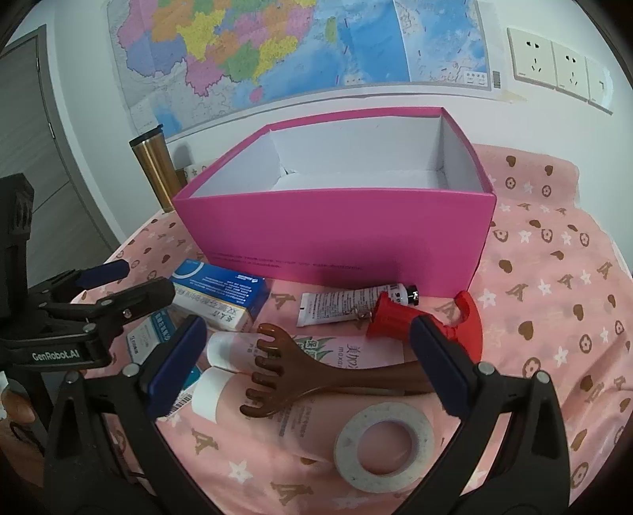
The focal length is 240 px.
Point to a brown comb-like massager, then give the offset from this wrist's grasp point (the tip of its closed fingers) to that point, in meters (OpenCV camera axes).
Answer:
(316, 376), offset (0.005, 0.041, 0.003)

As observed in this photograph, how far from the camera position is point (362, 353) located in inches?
5.90

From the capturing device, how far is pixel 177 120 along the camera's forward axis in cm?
48.7

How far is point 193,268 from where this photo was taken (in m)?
0.239

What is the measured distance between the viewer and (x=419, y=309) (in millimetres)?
183

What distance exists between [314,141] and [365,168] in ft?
0.308

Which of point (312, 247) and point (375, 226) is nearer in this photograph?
point (375, 226)

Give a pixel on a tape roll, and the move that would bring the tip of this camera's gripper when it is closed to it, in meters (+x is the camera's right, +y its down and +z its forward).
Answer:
[383, 448], offset (0.044, 0.080, -0.028)

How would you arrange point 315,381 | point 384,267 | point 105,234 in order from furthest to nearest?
point 105,234
point 384,267
point 315,381

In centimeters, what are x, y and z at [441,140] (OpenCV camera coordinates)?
(19.5, -15.6, 28.8)

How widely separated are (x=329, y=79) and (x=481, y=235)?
13.18 inches

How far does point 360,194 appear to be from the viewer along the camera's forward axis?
0.145 m

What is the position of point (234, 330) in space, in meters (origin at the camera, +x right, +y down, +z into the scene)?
(-0.059, 0.067, 0.185)

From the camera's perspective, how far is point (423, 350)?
0.285ft

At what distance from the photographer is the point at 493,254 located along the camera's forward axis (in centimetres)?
19.5

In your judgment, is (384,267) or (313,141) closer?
(384,267)

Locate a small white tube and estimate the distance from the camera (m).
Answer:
[352, 305], 0.186 m

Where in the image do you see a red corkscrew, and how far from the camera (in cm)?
(393,319), 14.5 cm

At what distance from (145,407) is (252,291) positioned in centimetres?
16.1

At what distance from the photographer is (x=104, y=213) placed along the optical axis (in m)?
1.029

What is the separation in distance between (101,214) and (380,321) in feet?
4.998
